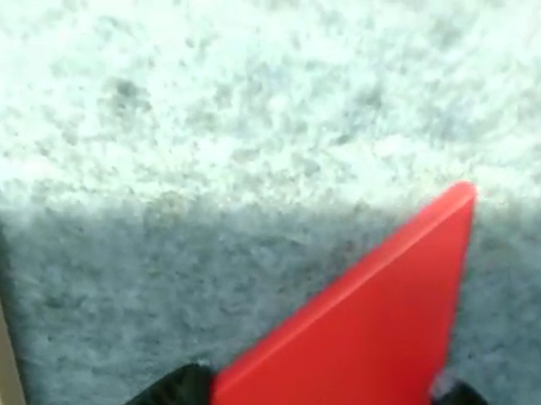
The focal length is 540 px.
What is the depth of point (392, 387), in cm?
10.8
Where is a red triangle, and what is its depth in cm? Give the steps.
Location: (325, 399)
Endpoints: (260, 342), (434, 376)
Span in pixels = √((434 − 260)² + (376 − 342)²) = 177 px
Actual span ≈ 3.6 cm
Distance from the camera = focal length × actual span / span in pixels = 540 × 3.6 / 177 = 11.0 cm
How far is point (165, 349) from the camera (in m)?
0.117
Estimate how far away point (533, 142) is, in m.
0.100
